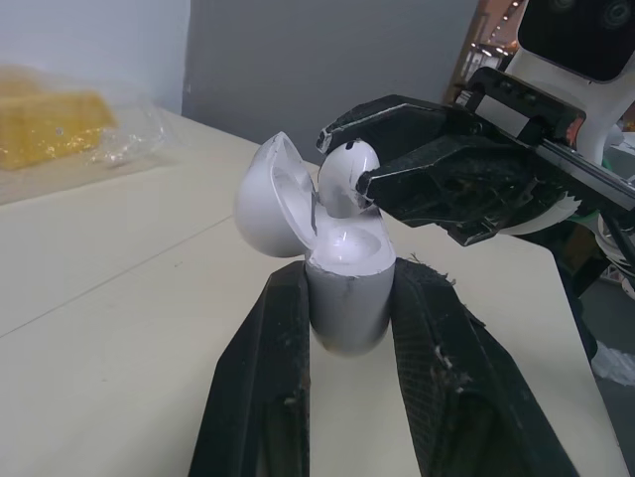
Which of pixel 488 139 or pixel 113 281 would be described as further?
pixel 113 281

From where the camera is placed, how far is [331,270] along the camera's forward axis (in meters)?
0.078

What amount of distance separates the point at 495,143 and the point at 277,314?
9.2 centimetres

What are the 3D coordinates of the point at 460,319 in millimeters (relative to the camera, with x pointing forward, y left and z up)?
(68, -24, -14)

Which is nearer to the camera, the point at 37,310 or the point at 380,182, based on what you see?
the point at 380,182

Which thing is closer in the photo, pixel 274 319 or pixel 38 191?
pixel 274 319

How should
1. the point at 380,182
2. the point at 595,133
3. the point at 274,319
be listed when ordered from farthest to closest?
1. the point at 595,133
2. the point at 380,182
3. the point at 274,319

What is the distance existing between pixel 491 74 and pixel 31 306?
312 mm

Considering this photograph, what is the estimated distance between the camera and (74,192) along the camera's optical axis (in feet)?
1.404

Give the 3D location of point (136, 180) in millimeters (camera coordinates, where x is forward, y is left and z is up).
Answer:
(487, 232, 74)

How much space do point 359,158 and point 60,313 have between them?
267mm

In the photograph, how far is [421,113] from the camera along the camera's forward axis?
0.126 meters

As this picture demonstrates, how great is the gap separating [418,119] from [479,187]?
0.030 m

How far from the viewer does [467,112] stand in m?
0.135

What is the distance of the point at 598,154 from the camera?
155mm

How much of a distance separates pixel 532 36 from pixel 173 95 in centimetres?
82.7

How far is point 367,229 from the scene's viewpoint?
9.1 centimetres

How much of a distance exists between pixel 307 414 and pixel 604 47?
0.143 metres

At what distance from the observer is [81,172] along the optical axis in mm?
466

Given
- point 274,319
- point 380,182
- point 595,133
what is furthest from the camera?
point 595,133

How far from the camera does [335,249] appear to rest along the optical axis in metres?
0.083

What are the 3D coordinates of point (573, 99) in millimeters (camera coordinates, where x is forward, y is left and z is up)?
(147, -95, 53)

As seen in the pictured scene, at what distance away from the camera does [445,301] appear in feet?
0.234
